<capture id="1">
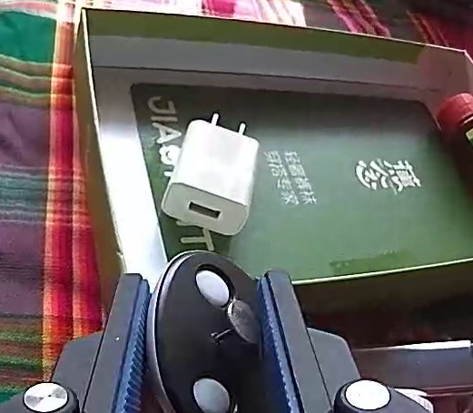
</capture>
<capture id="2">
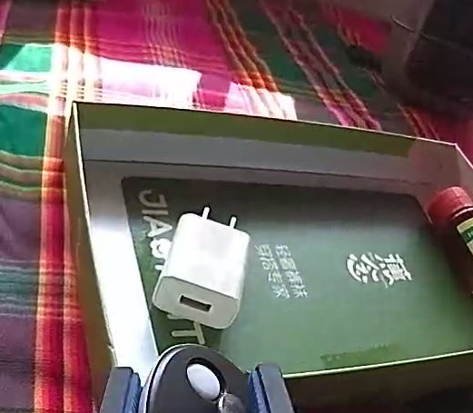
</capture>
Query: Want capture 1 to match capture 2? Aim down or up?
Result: up
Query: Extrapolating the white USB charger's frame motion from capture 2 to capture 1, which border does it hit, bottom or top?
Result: top
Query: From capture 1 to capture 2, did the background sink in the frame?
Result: yes
